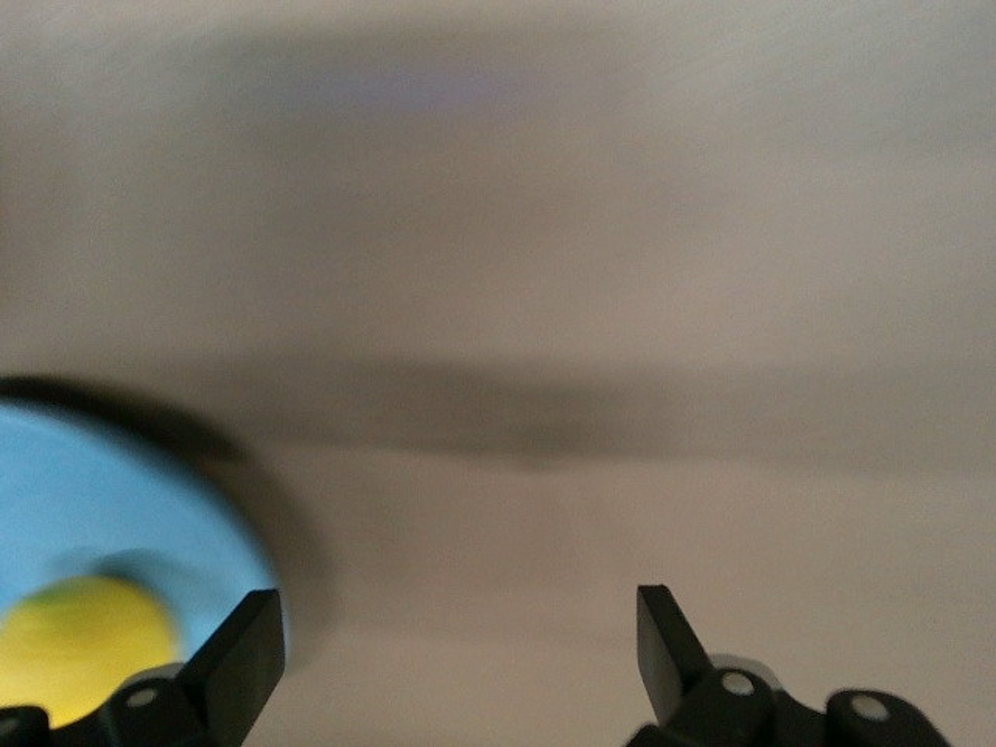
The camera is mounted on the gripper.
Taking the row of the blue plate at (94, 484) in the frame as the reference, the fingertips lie below it.
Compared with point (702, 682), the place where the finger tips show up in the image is higher.
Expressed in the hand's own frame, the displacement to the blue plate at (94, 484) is 17 cm to the left, 0 cm up and 10 cm forward.
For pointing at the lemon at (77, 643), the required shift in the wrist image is down.
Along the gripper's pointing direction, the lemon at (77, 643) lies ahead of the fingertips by 8 cm.
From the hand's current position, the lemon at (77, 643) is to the left.
